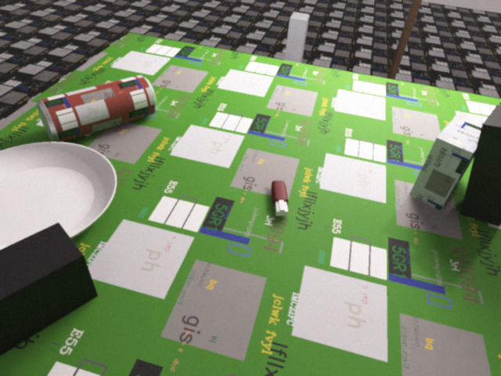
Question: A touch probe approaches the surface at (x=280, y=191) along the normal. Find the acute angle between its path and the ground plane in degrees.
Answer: around 89°

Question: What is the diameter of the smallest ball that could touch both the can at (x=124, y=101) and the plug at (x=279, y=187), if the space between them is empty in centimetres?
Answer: around 19.6 cm

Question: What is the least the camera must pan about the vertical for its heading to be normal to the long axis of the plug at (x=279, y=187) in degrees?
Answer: around 88°

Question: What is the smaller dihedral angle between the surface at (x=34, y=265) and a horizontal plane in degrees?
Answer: around 0°

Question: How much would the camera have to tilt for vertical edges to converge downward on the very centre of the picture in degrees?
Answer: around 48°

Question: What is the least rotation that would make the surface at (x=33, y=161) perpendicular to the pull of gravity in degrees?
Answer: around 25°

